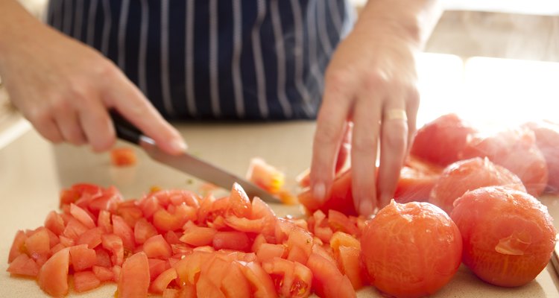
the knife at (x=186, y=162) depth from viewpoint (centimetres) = 83.6
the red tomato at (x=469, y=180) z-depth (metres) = 0.694
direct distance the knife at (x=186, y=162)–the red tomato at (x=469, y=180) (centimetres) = 26.2
